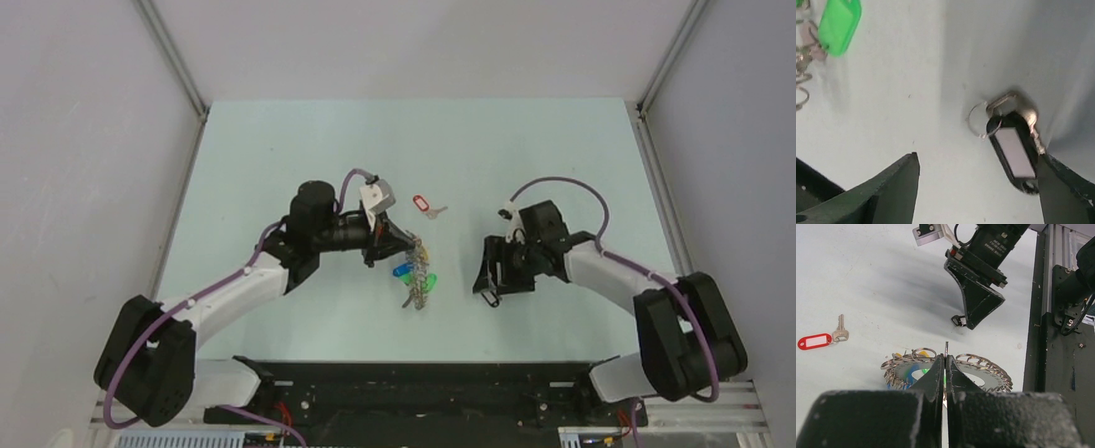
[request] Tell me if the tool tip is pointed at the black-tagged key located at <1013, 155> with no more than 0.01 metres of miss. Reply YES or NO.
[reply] NO.
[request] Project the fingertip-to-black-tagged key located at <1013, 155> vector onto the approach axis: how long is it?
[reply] 0.010 metres.
